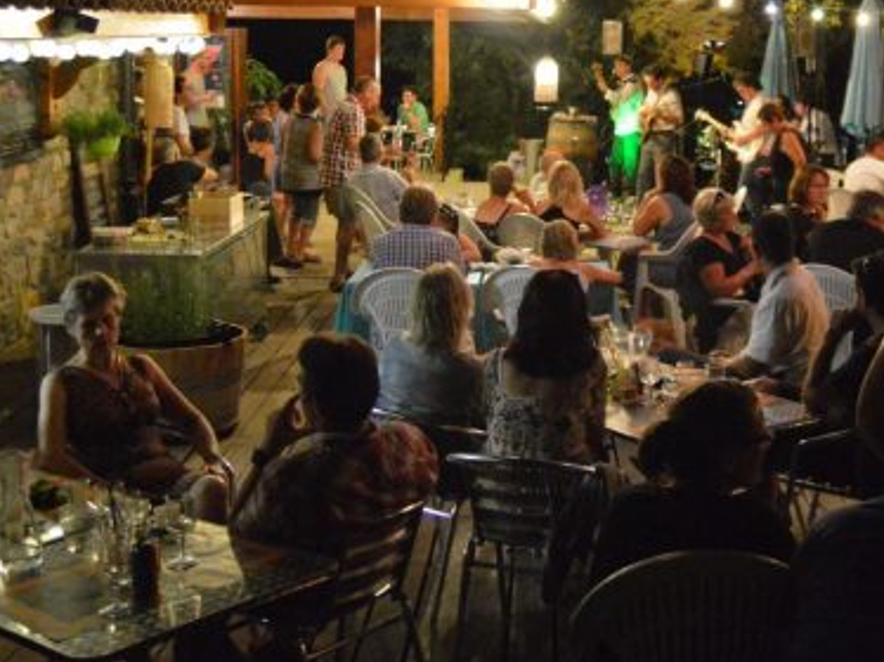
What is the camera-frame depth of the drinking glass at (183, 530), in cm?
359.2
